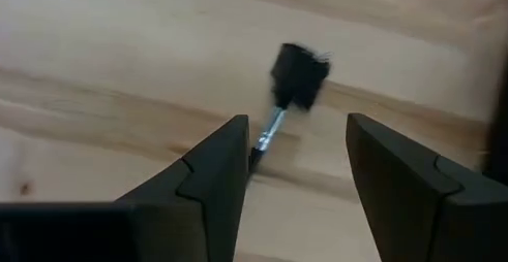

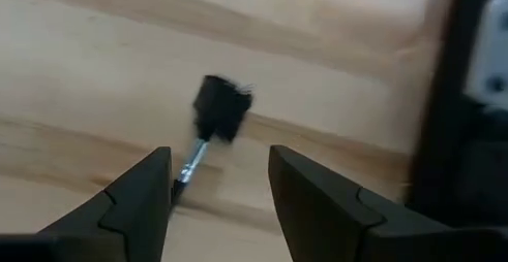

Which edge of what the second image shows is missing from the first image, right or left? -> right
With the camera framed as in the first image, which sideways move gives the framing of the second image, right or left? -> right
